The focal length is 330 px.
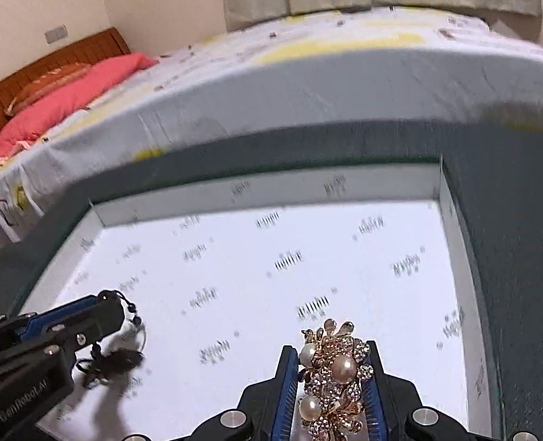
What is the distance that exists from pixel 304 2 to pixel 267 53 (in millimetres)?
1267

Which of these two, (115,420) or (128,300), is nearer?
(115,420)

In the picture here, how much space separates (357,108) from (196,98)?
0.243 m

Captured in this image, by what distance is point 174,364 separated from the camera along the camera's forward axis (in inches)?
6.70

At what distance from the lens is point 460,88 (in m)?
0.341

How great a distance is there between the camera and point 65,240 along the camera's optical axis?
0.917ft

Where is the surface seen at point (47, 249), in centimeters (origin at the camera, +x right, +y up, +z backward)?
(-28.8, -2.2, -35.0)

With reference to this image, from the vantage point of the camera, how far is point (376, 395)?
0.246ft

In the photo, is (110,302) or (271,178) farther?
(271,178)

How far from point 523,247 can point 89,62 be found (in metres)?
2.268

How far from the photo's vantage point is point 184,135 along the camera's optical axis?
507 mm

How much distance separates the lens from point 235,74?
44.9 centimetres

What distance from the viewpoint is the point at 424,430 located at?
0.057 metres

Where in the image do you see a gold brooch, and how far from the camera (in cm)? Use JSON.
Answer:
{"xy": [337, 387], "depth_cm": 10.2}

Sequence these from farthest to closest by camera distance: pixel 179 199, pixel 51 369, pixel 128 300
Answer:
pixel 179 199, pixel 128 300, pixel 51 369

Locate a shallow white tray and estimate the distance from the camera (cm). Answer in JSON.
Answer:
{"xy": [271, 214], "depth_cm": 25.2}

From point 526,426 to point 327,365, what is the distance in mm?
96

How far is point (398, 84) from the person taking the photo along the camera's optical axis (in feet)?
1.212

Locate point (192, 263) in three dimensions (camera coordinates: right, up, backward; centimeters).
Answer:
(-5.7, -2.9, -23.4)
